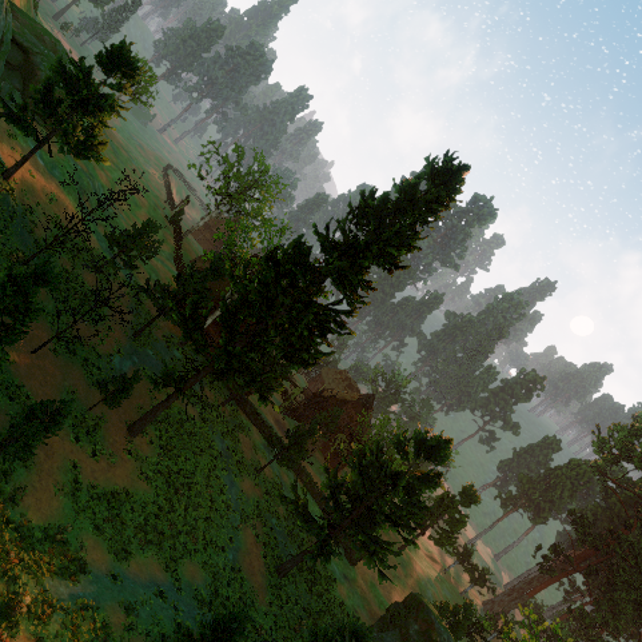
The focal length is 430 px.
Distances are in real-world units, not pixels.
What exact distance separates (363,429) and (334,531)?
970 inches

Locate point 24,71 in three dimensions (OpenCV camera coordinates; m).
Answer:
(-25.33, -21.32, 33.11)

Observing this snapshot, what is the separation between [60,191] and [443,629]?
1726 inches

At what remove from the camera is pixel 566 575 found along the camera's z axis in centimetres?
5733

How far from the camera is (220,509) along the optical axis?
28.9m

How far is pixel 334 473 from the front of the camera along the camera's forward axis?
2801cm

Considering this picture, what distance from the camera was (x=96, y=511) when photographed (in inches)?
817

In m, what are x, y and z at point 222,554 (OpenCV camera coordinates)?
(-5.95, 13.58, 26.44)

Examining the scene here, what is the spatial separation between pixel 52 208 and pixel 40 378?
1628cm

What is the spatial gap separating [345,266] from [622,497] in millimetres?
74576

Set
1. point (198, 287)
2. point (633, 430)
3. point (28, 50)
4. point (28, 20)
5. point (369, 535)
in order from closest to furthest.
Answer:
point (369, 535) < point (198, 287) < point (28, 50) < point (28, 20) < point (633, 430)

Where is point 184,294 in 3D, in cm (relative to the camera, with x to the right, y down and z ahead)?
(-1014, -210, 3097)

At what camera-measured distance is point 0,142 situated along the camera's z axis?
27295 millimetres

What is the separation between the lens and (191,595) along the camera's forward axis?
885 inches

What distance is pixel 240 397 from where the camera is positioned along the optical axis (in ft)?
131

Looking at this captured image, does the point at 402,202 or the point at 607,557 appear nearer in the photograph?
the point at 402,202

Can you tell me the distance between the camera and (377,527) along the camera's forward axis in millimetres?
29606

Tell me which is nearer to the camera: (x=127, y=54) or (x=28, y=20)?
(x=127, y=54)

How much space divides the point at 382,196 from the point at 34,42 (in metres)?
35.7

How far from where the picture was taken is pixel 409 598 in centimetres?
3623

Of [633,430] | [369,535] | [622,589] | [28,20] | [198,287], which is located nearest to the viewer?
[369,535]

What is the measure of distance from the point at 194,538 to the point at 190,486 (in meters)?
3.22

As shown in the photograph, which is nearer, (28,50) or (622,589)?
(28,50)
